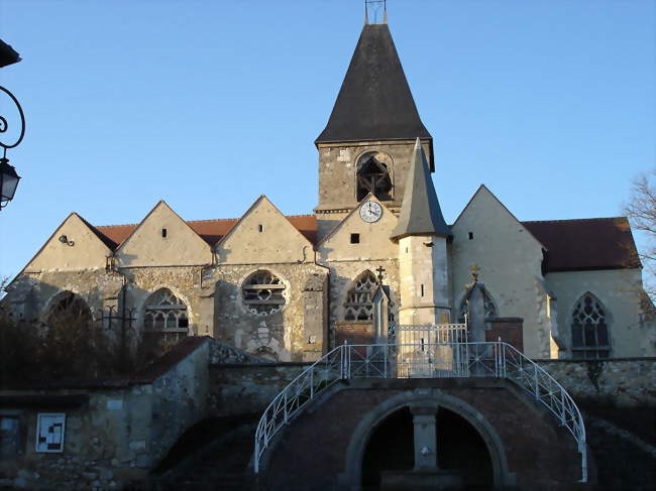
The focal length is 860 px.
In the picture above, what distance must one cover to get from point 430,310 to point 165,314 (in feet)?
33.2

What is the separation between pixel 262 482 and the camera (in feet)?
53.1

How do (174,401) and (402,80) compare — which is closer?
(174,401)

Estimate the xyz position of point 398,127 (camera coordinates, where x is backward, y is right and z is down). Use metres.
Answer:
(-35.06, 2.86, -4.81)

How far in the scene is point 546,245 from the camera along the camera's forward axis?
107 ft

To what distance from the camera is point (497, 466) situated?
1648 centimetres

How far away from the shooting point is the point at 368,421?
56.9 ft

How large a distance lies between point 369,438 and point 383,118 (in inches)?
792

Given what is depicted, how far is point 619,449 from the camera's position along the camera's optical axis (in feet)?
54.7

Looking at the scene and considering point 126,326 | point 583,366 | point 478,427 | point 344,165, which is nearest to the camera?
point 478,427

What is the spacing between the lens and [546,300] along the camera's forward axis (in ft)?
95.6

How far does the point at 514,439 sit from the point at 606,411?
3329mm

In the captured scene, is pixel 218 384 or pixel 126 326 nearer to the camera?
pixel 218 384

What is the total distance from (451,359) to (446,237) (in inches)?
408

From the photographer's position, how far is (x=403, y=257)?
28703 millimetres

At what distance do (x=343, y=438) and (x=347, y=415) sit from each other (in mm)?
489

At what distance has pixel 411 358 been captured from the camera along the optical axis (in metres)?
19.9

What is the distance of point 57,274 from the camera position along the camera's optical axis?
3212 centimetres

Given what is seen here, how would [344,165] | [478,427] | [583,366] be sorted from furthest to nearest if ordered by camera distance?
[344,165], [583,366], [478,427]

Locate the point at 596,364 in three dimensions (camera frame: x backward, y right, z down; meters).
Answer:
(-19.84, 6.20, 2.75)

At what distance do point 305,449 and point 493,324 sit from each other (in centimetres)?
628

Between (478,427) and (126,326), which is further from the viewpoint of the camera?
(126,326)

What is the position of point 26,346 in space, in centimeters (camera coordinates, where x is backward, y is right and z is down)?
(-1775, -621, 208)
